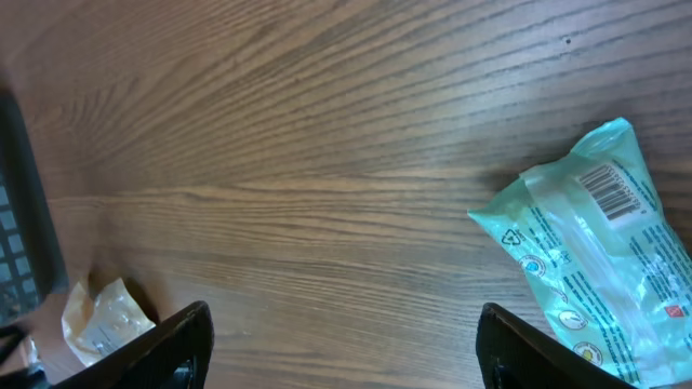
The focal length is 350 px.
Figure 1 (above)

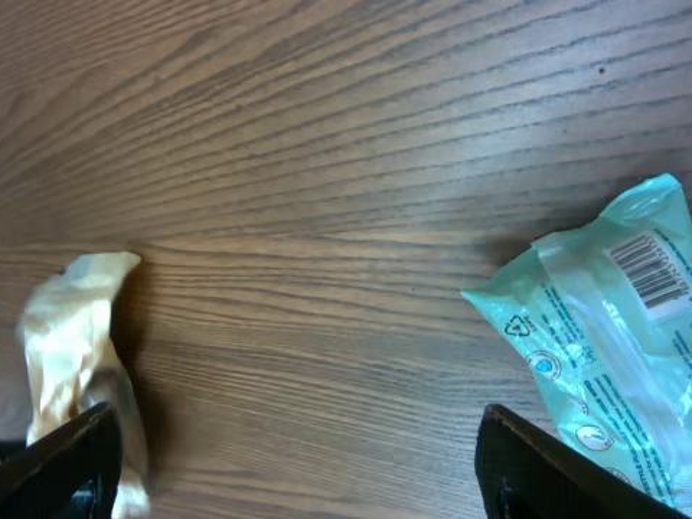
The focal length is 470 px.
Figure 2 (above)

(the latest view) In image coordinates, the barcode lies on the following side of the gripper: right.
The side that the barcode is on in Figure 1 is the right.
